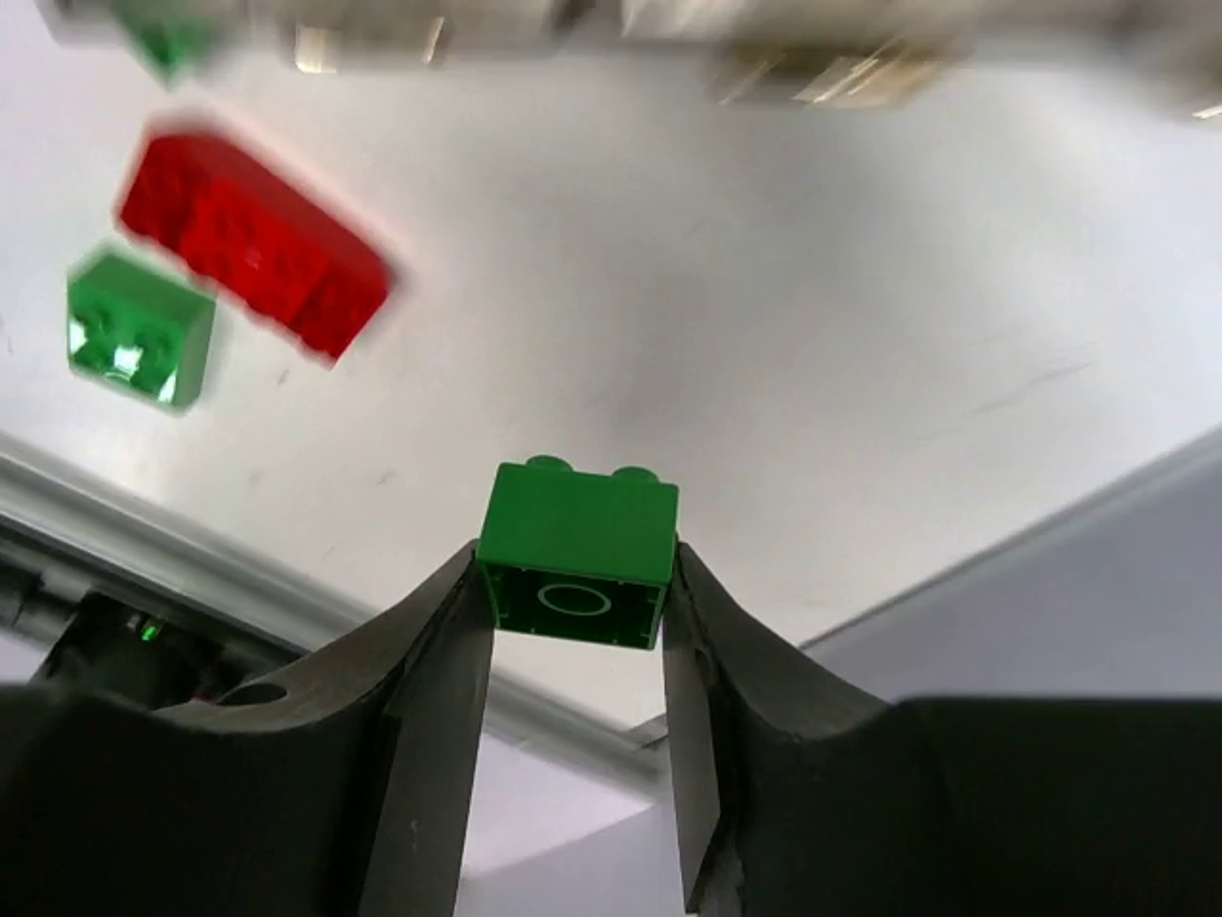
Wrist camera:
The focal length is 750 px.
The dark green lego @ column 575, row 554 has a width of 0.03 metres.
